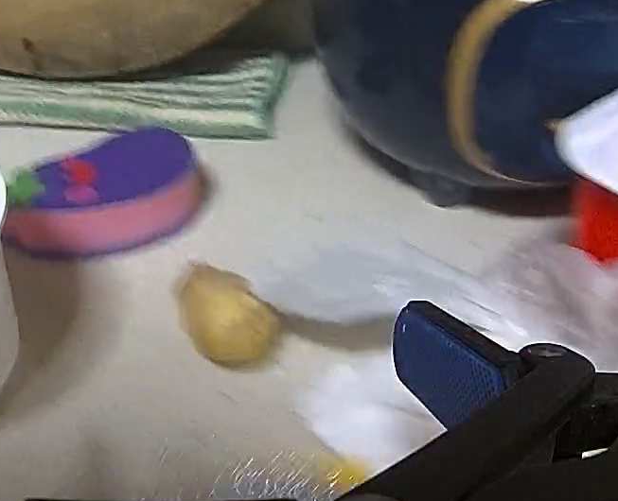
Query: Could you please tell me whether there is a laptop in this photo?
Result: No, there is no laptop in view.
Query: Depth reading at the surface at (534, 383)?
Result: around 8.8 centimetres
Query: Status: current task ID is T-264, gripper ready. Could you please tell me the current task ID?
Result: The current task ID is T-264.
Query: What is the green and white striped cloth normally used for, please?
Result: Drying or wiping things
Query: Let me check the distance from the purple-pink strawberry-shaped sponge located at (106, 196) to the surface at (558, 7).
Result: around 22.9 centimetres
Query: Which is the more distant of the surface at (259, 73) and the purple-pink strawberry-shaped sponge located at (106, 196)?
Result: the surface at (259, 73)
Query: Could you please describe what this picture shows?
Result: A slightly blurry view of a pale surface with a purple and pink sponge-like item, a small yellowish-brown round object, clear plastic, a striped cloth and a dark blue rounded object, with part of a gripper at the lower right.
